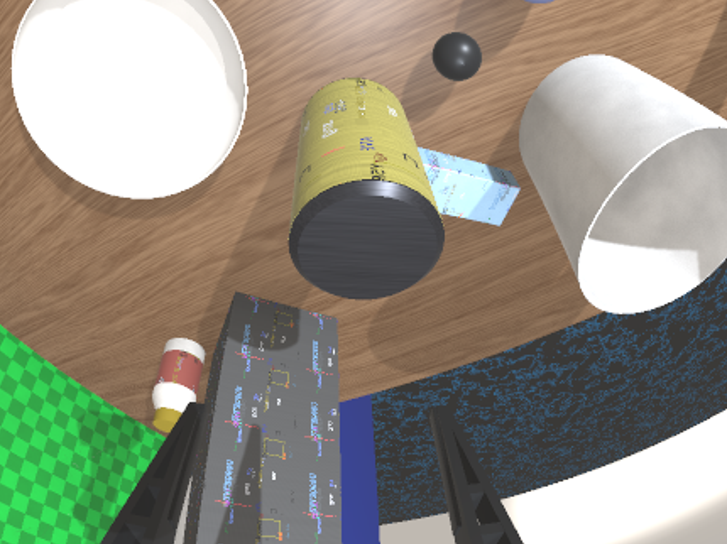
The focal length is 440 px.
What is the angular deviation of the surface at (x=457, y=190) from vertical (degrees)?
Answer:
90
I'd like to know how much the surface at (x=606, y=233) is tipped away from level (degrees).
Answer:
86
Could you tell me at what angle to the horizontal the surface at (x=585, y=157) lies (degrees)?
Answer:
86
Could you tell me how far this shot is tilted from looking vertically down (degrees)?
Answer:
45
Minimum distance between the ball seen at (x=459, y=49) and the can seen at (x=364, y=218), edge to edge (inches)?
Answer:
1.2
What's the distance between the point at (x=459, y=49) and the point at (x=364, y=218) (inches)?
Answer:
4.7
